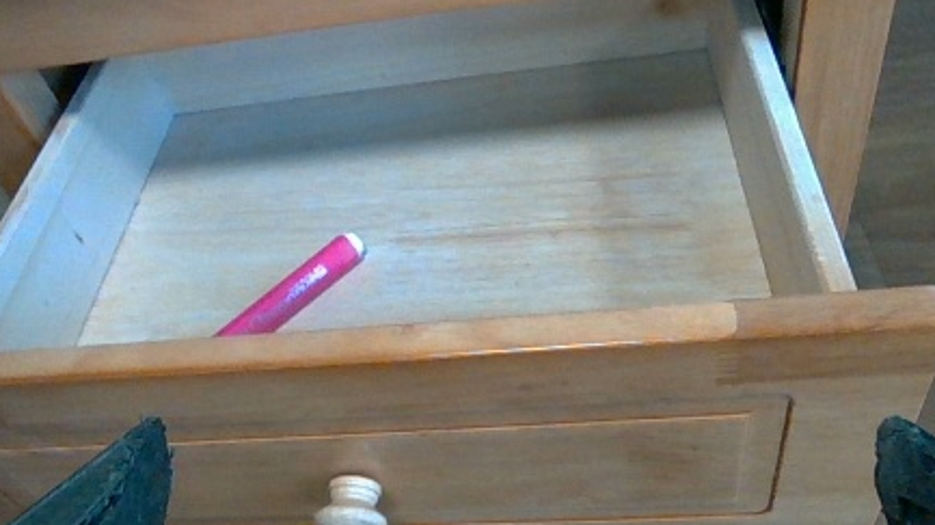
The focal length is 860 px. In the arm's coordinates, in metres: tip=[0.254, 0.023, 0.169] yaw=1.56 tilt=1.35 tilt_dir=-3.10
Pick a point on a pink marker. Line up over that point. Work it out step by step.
Pink marker: at (294, 286)
Going straight down, the gripper lands: below the image
Error right in the image ~ -0.119 m
Error up in the image ~ 0.232 m
Image right, in the arm's axes = (cos(yaw), sin(yaw)) = (cos(1.56), sin(1.56)) = (0.011, 1.000)
Image up, in the arm's axes = (-sin(yaw), cos(yaw)) = (-1.000, 0.011)
Move = error right * image right + error up * image up = -0.119 * (0.011, 1.000) + 0.232 * (-1.000, 0.011) = (-0.233, -0.116) m
Goal = tip + move = (0.254, 0.023) + (-0.233, -0.116) = (0.021, -0.093) m
Length of the move = sqrt((-0.233)**2 + (-0.116)**2) = 0.260 m
Already lined up (within 0.02 m)? 0.260 >= 0.02, so no
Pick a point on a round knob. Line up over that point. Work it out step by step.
Round knob: at (353, 513)
Going straight down, the gripper lands: below the image
Error right in the image ~ -0.072 m
Error up in the image ~ 0.092 m
Image right, in the arm's axes = (cos(yaw), sin(yaw)) = (cos(1.56), sin(1.56)) = (0.011, 1.000)
Image up, in the arm's axes = (-sin(yaw), cos(yaw)) = (-1.000, 0.011)
Move = error right * image right + error up * image up = -0.072 * (0.011, 1.000) + 0.092 * (-1.000, 0.011) = (-0.093, -0.071) m
Goal = tip + move = (0.254, 0.023) + (-0.093, -0.071) = (0.161, -0.048) m
Length of the move = sqrt((-0.093)**2 + (-0.071)**2) = 0.117 m
Already lined up (within 0.02 m)? 0.117 >= 0.02, so no
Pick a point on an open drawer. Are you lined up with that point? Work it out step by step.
Open drawer: at (394, 465)
Going straight down, the gripper lands: below the image
Error right in the image ~ -0.058 m
Error up in the image ~ 0.107 m
Image right, in the arm's axes = (cos(yaw), sin(yaw)) = (cos(1.56), sin(1.56)) = (0.011, 1.000)
Image up, in the arm's axes = (-sin(yaw), cos(yaw)) = (-1.000, 0.011)
Move = error right * image right + error up * image up = -0.058 * (0.011, 1.000) + 0.107 * (-1.000, 0.011) = (-0.108, -0.057) m
Goal = tip + move = (0.254, 0.023) + (-0.108, -0.057) = (0.146, -0.034) m
Length of the move = sqrt((-0.108)**2 + (-0.057)**2) = 0.122 m
Lined up (within 0.02 m)? 0.122 >= 0.02, so no
